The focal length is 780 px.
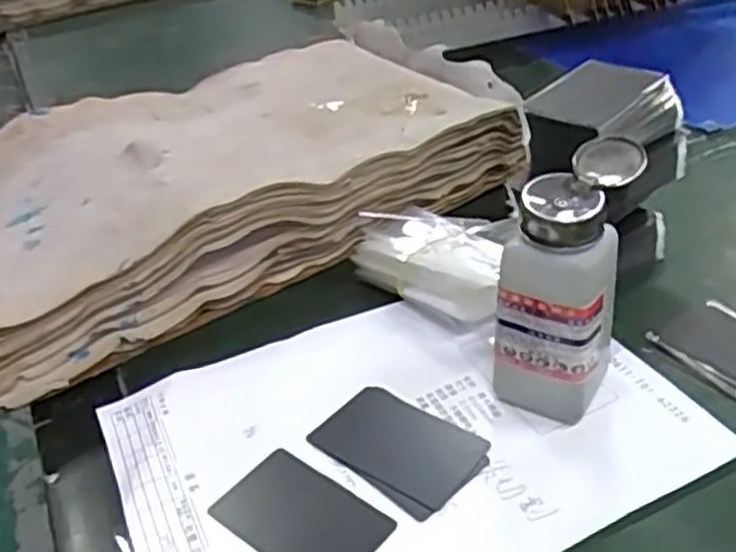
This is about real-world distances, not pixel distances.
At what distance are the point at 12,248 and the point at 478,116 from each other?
0.335 meters

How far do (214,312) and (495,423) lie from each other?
0.202 metres

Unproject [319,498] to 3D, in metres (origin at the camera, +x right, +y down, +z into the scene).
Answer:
(-0.025, 0.113, 0.397)

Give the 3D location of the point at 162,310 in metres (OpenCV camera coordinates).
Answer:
(-0.130, 0.022, 0.495)

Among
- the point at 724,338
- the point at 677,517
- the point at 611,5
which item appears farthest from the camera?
the point at 611,5

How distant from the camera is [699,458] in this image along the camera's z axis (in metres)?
0.394

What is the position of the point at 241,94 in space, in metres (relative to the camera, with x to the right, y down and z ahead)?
(-0.107, -0.153, 0.662)

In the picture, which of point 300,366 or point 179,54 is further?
point 179,54

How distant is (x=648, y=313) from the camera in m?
0.483

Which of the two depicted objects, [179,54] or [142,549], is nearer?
[142,549]

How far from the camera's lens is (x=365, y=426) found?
0.432 m

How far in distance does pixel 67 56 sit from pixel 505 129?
26.73 inches

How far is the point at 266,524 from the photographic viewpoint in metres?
0.388

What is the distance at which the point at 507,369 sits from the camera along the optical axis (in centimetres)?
42.2

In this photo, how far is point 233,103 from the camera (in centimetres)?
64.8

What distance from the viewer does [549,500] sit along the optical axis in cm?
38.3

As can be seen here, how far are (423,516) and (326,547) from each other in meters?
0.049

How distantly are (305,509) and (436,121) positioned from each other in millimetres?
304

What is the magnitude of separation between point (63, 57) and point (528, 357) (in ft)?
2.786

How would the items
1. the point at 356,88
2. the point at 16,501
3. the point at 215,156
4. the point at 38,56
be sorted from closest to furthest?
1. the point at 215,156
2. the point at 356,88
3. the point at 38,56
4. the point at 16,501

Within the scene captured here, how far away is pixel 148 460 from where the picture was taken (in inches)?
16.57

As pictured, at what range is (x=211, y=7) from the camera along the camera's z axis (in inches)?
46.03

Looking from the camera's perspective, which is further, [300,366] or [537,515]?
[300,366]
